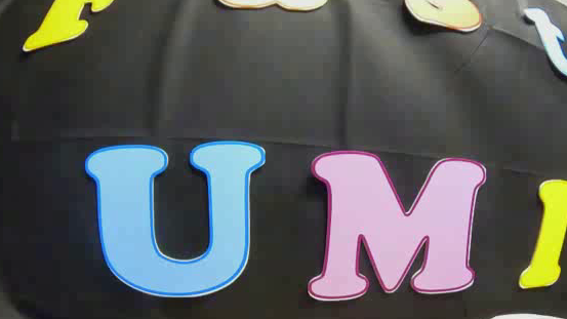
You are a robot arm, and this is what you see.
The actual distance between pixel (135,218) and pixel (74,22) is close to 21.2 inches.
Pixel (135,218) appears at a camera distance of 20.3 inches.
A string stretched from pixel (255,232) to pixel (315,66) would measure 13.6 inches.
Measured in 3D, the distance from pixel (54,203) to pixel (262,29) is 21.0 inches.
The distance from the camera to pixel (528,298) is 20.9 inches.
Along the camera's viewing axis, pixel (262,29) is 22.6 inches out.
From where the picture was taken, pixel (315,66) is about 22.3 inches away.
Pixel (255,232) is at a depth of 20.9 inches.
